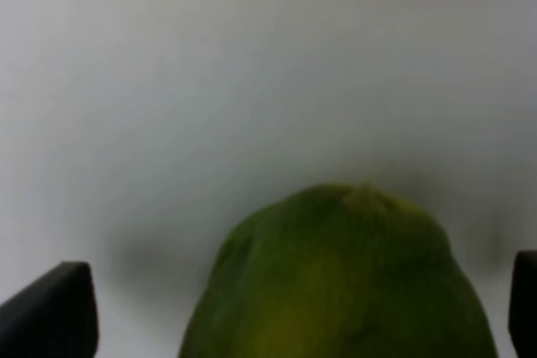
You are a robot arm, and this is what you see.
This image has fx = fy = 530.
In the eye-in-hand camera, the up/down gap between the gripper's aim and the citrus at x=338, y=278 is 1.9 centimetres up.
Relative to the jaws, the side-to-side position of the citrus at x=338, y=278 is 0.5 centimetres to the right.
